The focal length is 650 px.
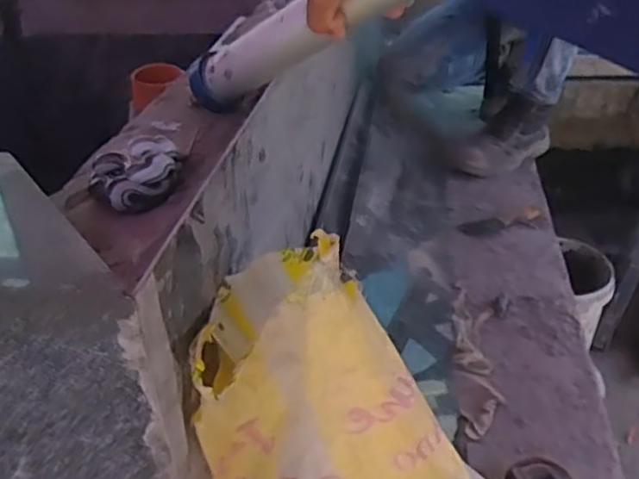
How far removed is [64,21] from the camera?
166.4 cm

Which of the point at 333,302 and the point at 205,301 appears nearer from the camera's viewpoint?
the point at 333,302

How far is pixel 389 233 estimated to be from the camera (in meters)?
1.099

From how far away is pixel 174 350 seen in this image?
0.464m

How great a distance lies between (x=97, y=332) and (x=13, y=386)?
0.090 meters

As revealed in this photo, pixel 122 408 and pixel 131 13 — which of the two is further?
pixel 131 13

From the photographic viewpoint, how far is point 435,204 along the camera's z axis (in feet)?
4.202

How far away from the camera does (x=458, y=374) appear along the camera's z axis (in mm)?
897

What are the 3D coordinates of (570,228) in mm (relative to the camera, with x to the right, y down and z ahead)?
(950, -41, 2457)

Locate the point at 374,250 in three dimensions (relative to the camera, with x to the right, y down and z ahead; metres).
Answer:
(0.086, 0.017, 1.013)

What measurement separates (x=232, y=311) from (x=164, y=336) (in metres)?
0.120

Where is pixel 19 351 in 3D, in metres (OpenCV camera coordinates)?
(-0.201, 0.075, 0.435)

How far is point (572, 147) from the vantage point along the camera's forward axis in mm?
2334

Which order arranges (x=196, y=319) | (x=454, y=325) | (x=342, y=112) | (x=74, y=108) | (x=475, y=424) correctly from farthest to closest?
(x=74, y=108), (x=342, y=112), (x=454, y=325), (x=475, y=424), (x=196, y=319)

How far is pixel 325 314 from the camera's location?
46.2 centimetres

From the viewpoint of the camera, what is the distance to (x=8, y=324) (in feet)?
1.390

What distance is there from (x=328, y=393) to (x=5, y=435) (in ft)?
0.797

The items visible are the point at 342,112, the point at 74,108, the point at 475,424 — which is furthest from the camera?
the point at 74,108

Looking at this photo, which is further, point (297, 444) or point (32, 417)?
point (297, 444)

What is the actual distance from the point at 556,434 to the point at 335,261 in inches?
19.91

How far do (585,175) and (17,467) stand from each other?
2272 millimetres

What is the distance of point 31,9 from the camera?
1659 mm

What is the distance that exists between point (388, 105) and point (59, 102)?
2.528 feet
